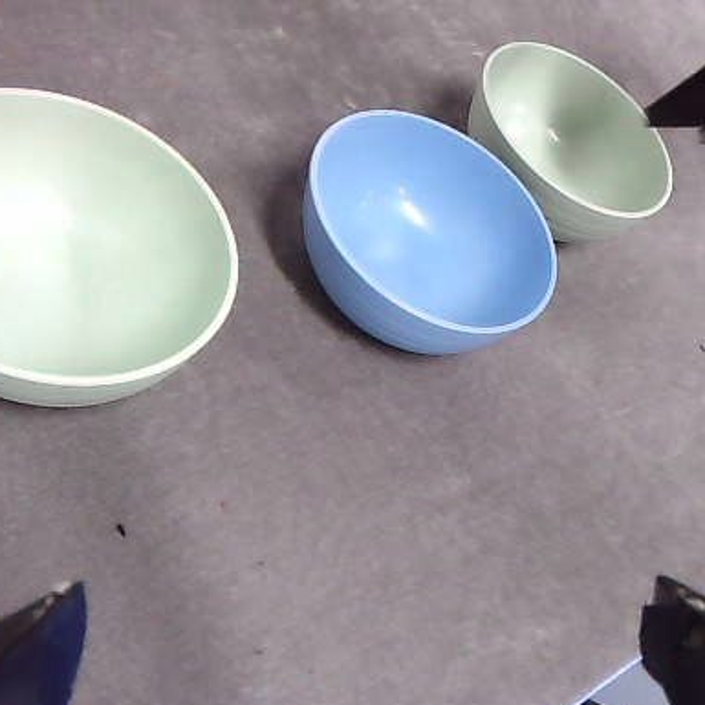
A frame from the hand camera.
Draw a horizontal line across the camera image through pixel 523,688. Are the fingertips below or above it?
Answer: Above
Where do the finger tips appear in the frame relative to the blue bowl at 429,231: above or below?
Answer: Below
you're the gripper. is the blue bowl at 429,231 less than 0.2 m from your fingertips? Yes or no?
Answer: No
